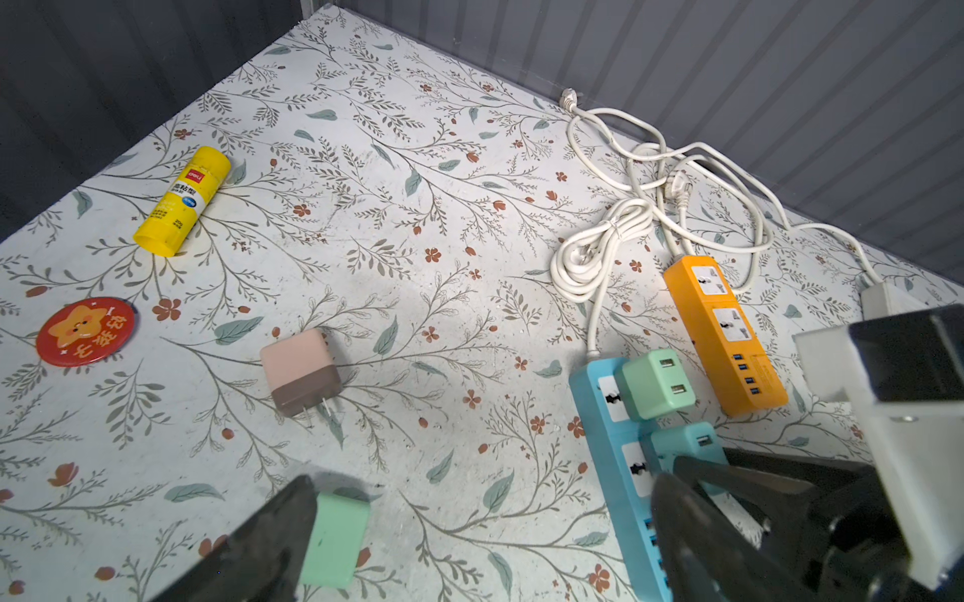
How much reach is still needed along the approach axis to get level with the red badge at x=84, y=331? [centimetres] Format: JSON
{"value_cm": 13.7}
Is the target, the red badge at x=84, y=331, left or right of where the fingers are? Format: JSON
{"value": "left"}
